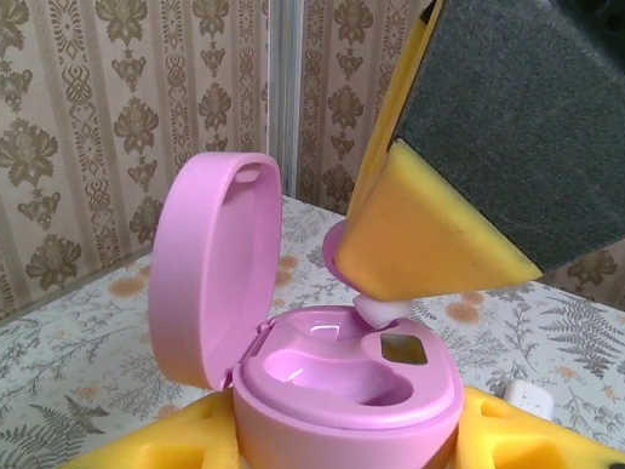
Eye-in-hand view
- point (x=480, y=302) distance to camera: 0.592 metres.
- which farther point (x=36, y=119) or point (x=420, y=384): Point (x=36, y=119).
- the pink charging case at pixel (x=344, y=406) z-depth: 0.067 metres.
